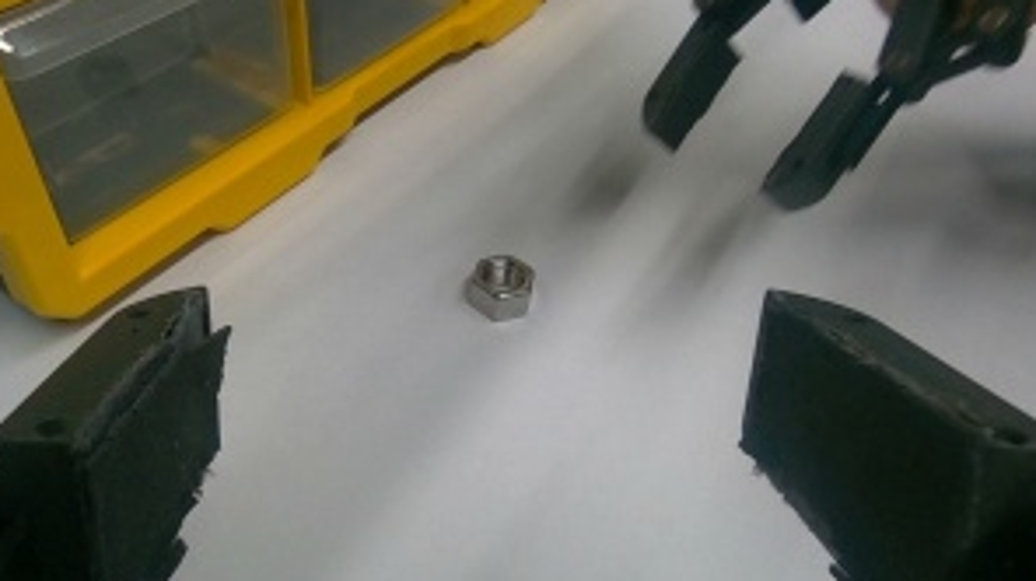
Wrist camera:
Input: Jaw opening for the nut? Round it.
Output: 2 centimeters
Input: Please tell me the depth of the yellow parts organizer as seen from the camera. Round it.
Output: 24 centimeters
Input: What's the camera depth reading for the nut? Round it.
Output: 27 centimeters
